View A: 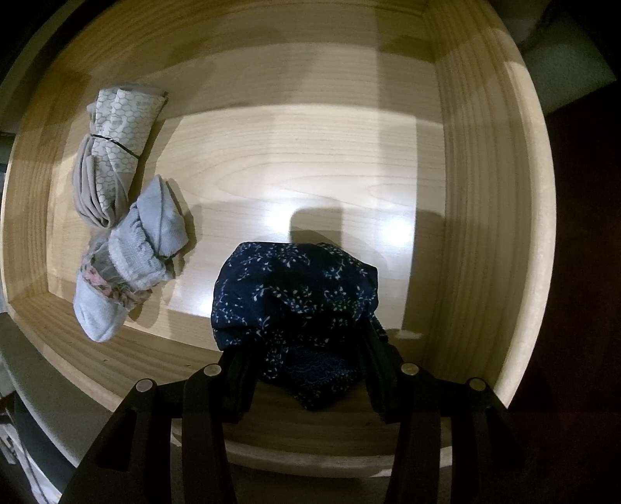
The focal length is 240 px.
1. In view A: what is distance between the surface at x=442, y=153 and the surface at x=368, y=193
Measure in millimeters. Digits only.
62
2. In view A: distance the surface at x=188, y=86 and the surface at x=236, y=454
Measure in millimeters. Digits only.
254
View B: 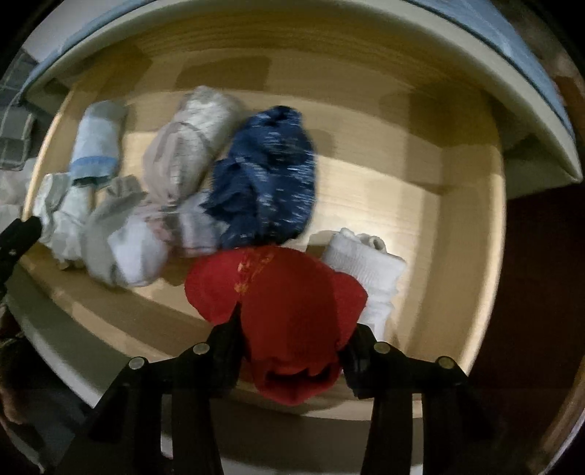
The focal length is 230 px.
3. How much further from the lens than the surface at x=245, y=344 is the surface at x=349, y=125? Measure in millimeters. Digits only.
84
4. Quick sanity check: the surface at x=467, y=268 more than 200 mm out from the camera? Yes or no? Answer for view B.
No
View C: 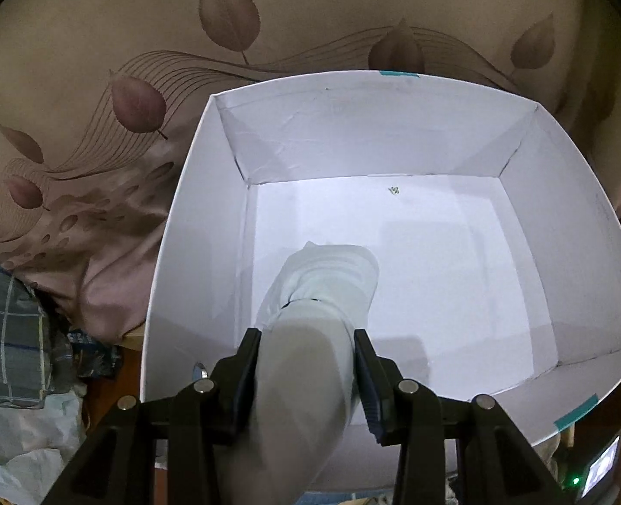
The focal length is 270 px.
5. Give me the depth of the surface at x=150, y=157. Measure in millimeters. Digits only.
296
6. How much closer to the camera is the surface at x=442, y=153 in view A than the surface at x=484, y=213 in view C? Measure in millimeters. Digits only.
90
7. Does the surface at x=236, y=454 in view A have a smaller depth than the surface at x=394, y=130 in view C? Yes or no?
Yes
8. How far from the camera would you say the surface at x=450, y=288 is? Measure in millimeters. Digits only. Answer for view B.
151
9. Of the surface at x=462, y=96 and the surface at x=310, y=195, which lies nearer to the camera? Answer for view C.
surface at x=462, y=96
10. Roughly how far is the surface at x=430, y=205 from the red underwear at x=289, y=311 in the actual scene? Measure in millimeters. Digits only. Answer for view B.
168
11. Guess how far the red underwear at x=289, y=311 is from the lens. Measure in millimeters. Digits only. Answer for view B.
85
